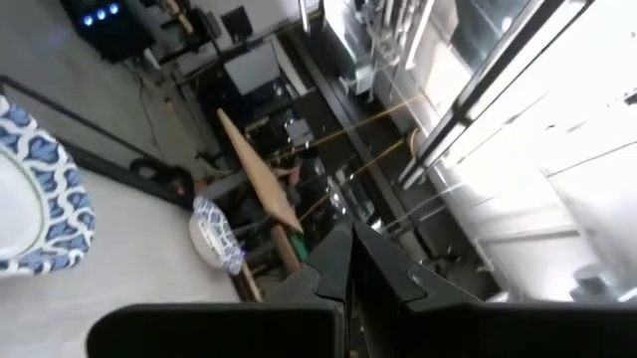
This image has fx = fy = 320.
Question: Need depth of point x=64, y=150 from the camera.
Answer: Around 1.1 feet.

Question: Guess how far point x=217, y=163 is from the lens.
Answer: Around 12.9 feet.

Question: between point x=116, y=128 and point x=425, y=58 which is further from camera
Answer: Point x=425, y=58.

